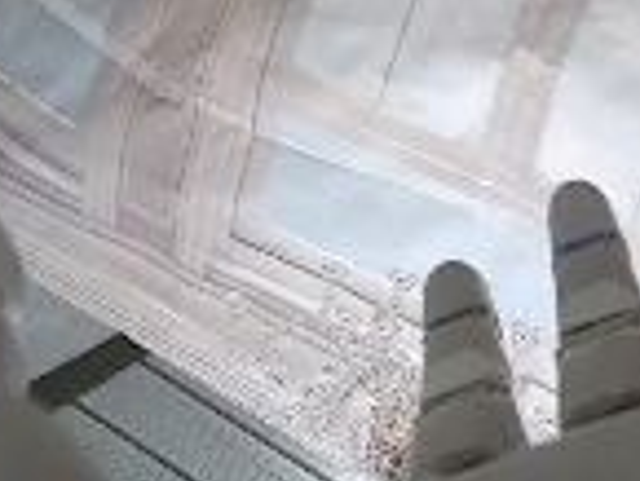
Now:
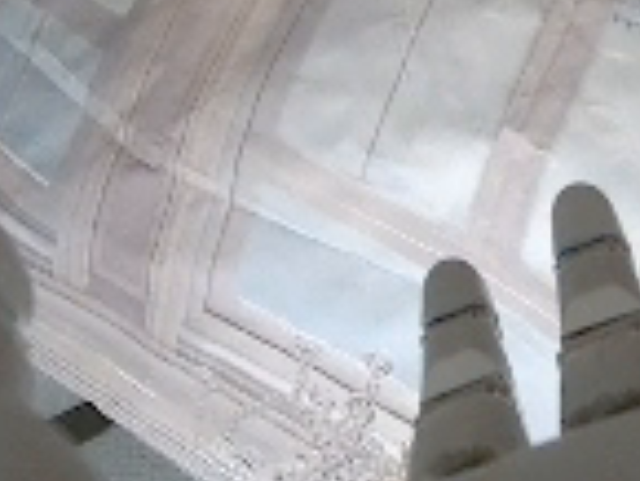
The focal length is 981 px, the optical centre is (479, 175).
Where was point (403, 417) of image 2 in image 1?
[427, 327]
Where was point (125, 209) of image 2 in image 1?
[149, 145]
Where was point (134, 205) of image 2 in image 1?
[157, 140]
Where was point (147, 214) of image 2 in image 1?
[171, 148]
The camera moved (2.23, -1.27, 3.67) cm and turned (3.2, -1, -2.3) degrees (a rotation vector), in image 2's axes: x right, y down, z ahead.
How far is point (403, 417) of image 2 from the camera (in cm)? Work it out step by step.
Match in image 1: (427, 327)
Lens distortion: small, but non-square pixels can throw off triangulation
Estimated depth ≈ 69.3 cm
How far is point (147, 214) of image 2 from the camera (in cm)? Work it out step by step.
Match in image 1: (171, 148)
Lens distortion: small
With the camera's turn undone = (171, 148) rotated by (-3.2, 1, 2.3) degrees = (190, 191)
Shift in x = 190 - 147 = 43 px
Pixels from centre = 190 - 479 = -289 px
Depth = (focal length * move right - pixels from centre * move ahead) / shift = (981 * 2.23 - (-289) * 3.67) / 43 = (2187.63 - (-1060.63)) / 43 = 3248.26 / 43 = 75.5 cm
